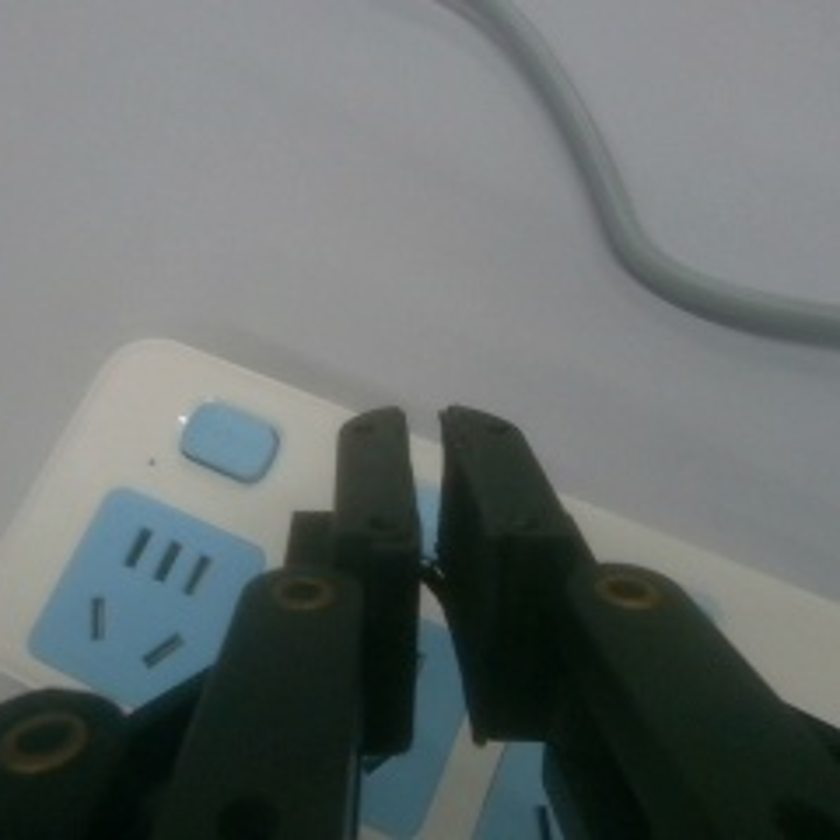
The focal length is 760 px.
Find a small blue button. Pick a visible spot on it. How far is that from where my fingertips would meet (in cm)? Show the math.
Where the fingertips would meet: pixel (415, 464), depth: about 11.2 cm
Small blue button: pixel (229, 442), depth: about 14.6 cm
Forward = object depth - fingertip depth = 14.6 - 11.2 = 3.4 cm
Right of the fingertips: about -3.3 cm
Down from the fingertips: about -0.2 cm
Distance = sqrt(forward^2 + right^2 + down^2) = sqrt(3.4^2 + (-3.3)^2 + (-0.2)^2) = 4.7 cm
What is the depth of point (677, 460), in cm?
17.1
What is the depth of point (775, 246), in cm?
18.6
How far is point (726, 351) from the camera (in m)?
0.18
